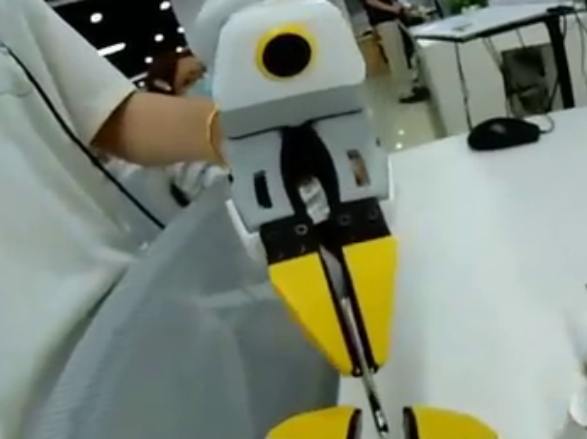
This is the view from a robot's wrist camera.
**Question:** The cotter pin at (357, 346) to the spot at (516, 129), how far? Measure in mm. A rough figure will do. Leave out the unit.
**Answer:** 457

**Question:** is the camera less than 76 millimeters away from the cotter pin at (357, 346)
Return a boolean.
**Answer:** False

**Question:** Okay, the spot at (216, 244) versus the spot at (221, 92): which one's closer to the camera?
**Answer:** spot at (221, 92)

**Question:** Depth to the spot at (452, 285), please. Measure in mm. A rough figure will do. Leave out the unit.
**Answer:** 285

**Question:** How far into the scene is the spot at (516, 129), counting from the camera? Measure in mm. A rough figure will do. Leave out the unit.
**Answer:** 425

